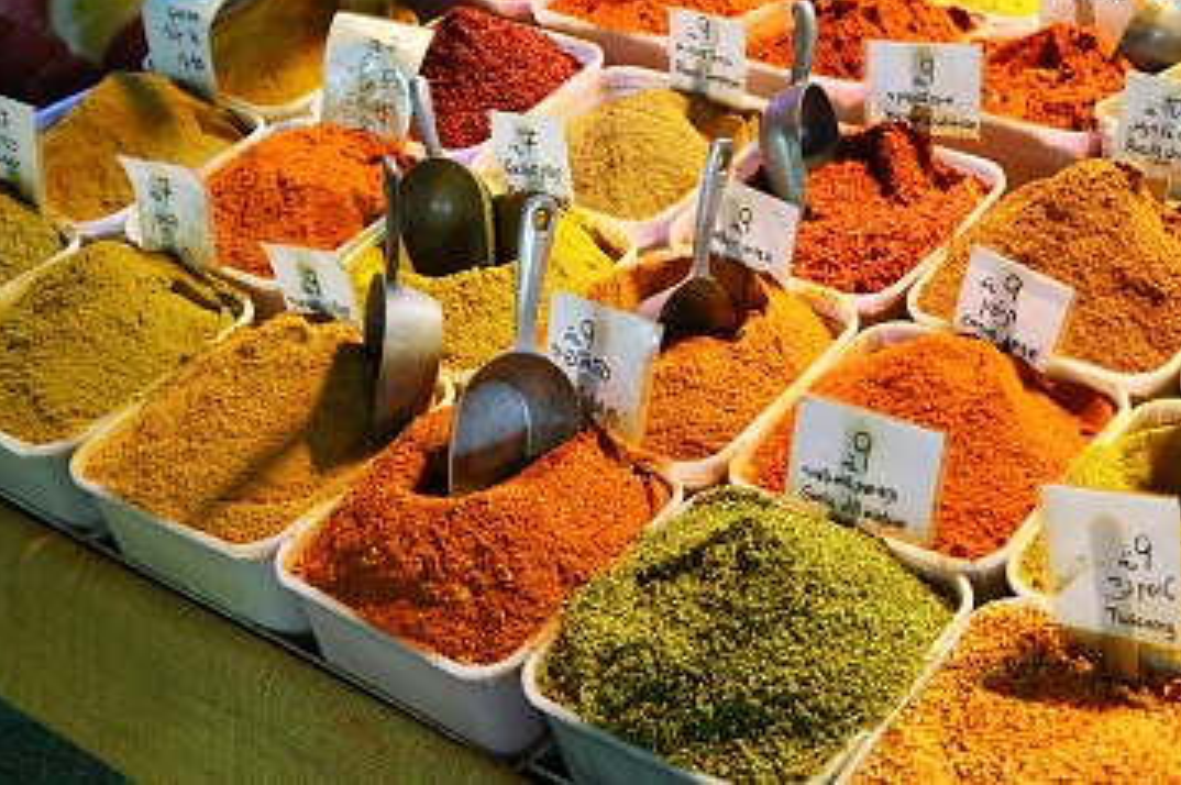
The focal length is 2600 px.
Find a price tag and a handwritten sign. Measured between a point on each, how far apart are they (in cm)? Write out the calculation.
Price tag: pixel (865, 466), depth ≈ 177.3 cm
Handwritten sign: pixel (1116, 562), depth ≈ 164.6 cm
Gap across the image ≈ 16.1 cm
Depth gap = 177.3 − 164.6 = 12.7 cm
Distance = √(gap across the image² + depth gap²) = √(16.1² + 12.7²) = 20.5 cm
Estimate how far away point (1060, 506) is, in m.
1.651
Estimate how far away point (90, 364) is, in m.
2.009
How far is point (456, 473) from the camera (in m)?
1.826
